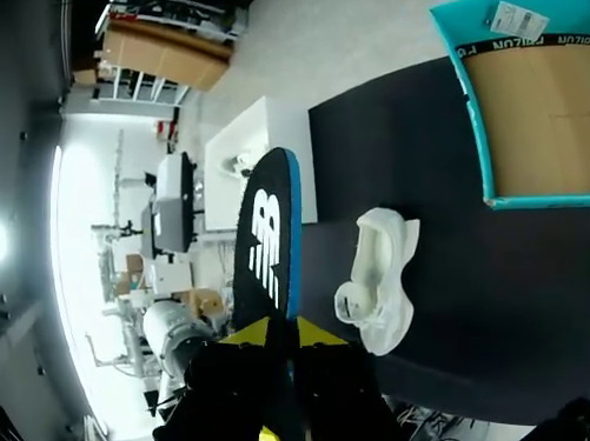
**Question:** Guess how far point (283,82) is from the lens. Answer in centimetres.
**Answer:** Roughly 192.9 centimetres from the viewpoint.

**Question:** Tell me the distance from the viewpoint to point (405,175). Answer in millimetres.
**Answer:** Around 438 millimetres.

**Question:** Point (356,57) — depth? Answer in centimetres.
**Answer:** Looks like 135.8 centimetres.

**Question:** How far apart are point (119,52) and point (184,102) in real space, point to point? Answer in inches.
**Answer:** About 85.4 inches.

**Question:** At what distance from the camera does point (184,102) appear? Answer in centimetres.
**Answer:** Roughly 422.1 centimetres.

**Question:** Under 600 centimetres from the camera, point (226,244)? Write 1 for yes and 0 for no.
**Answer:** 1

